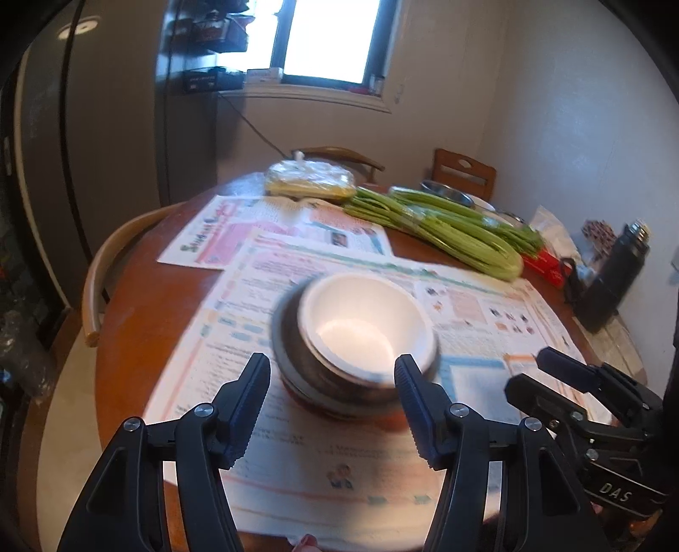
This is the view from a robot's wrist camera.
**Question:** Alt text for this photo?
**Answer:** A black gripper reaches toward stacked bowls on a newspaper-covered wooden table with green stalks behind them.

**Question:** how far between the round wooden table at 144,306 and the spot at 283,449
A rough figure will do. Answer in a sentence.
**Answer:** A string stretched from the round wooden table at 144,306 to the spot at 283,449 would measure 241 mm.

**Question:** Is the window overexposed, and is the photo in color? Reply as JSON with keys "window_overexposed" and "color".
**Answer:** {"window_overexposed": true, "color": true}

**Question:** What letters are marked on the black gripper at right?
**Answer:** DAS

